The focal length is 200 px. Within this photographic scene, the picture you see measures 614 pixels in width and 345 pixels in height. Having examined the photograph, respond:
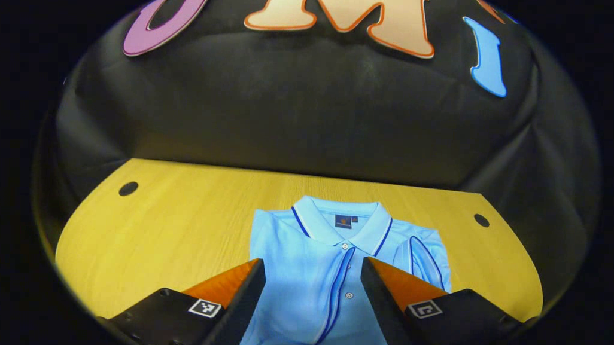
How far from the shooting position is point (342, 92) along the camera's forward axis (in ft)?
0.974

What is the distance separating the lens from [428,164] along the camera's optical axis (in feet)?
1.248

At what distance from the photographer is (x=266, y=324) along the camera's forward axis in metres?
0.133

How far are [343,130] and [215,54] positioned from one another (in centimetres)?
28.8

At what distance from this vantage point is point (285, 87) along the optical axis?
0.293m

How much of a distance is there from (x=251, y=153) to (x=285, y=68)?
201 millimetres

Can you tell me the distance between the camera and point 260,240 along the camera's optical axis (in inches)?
9.14

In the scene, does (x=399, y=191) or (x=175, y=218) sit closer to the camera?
(x=175, y=218)

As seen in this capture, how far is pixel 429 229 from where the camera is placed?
0.879 feet

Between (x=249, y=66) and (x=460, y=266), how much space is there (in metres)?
0.510

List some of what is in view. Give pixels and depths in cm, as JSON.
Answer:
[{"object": "blue polo shirt", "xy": [316, 277], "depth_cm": 19.0}, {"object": "bare wood-grain table", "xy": [173, 223], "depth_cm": 23.8}]

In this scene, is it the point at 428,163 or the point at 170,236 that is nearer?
the point at 170,236

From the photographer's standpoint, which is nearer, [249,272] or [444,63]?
[249,272]

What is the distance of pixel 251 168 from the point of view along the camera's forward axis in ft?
1.336

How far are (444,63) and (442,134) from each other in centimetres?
17.9

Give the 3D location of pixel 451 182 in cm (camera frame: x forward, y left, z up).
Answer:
(41.4, -39.4, -2.4)

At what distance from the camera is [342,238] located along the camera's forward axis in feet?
0.841

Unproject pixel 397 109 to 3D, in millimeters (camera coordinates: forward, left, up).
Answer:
(308, -163, 135)
